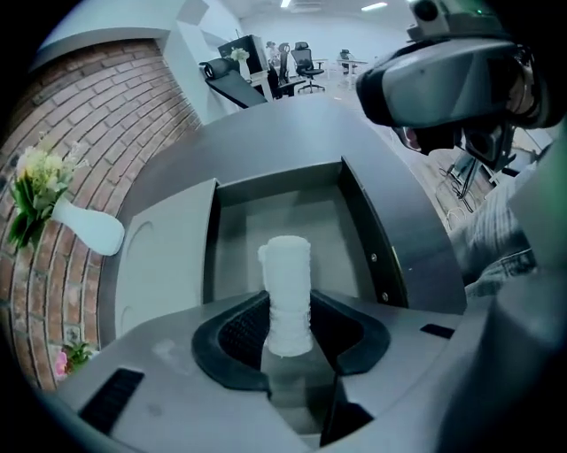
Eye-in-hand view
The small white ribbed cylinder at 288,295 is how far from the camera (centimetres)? 8.5 centimetres
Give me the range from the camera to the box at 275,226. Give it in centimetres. 14.3 centimetres
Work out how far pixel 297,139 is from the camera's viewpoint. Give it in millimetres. 219 millimetres
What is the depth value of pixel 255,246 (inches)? 5.4 inches
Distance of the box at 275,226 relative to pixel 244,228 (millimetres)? 36 millimetres
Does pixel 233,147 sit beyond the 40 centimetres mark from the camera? Nope
